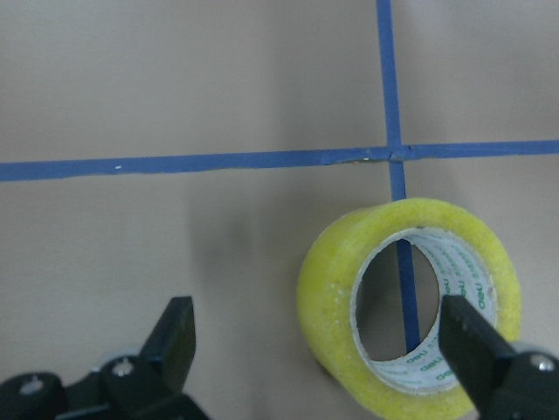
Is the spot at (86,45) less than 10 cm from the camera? no
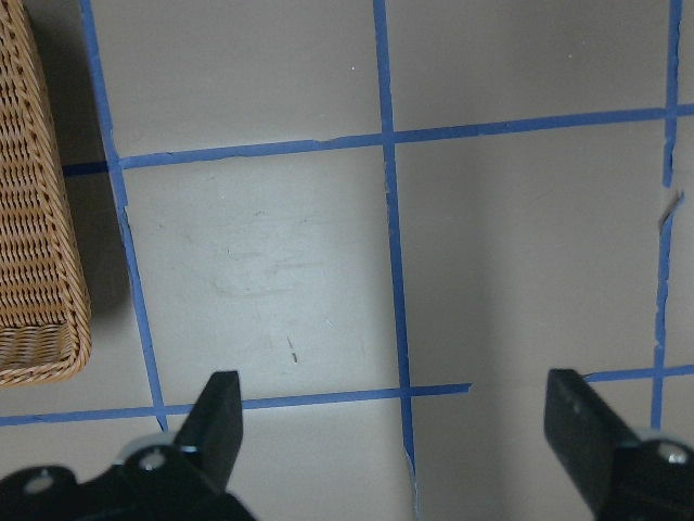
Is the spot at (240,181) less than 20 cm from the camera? no
